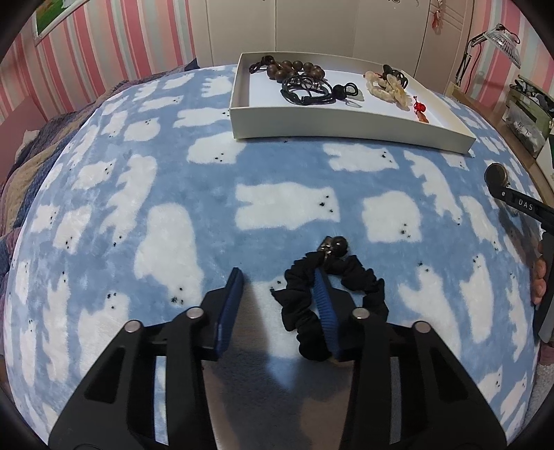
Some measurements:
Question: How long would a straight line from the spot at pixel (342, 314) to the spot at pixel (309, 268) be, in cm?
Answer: 4.6 centimeters

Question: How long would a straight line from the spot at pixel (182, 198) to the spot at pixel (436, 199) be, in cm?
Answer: 22.9 centimeters

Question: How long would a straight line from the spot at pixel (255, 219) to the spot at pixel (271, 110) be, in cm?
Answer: 9.9 centimeters

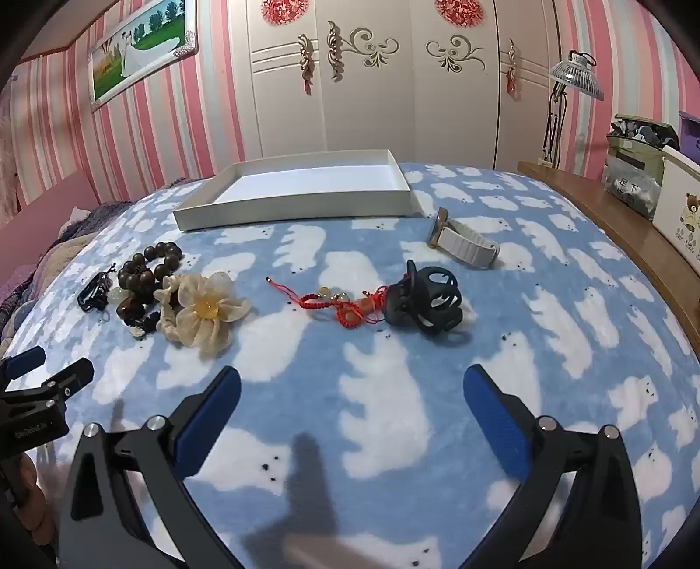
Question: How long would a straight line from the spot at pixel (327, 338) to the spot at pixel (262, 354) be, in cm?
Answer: 4.8 centimeters

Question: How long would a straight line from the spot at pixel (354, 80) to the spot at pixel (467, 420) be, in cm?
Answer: 123.7 centimeters

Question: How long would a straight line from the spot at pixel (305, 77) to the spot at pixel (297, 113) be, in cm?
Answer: 17.8 centimeters

